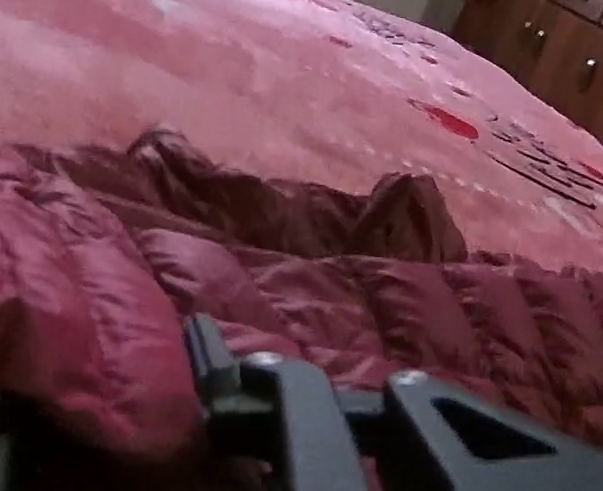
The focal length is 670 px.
1. Now determine: pixel (168, 200) or pixel (177, 20), which is farther from the camera? Tell me briefly.
Pixel (177, 20).
2. Please report the distance between the lens and pixel (28, 47). Use inches. Tell me briefly.
Roughly 17.1 inches.
3. What's the depth to pixel (318, 223)? Use inches. Tell me briefly.
Close to 12.5 inches.
4. How far is it from pixel (318, 223) over to pixel (28, 47)? Use inches. Tell me briefly.
Roughly 10.4 inches.
5. Tell me the distance from the viewpoint to pixel (404, 149). Use inches. Answer in a sentence.
I'd say 21.8 inches.
6. Report the depth value at pixel (229, 28). Use inches. Tell me briefly.
Depth: 26.7 inches.
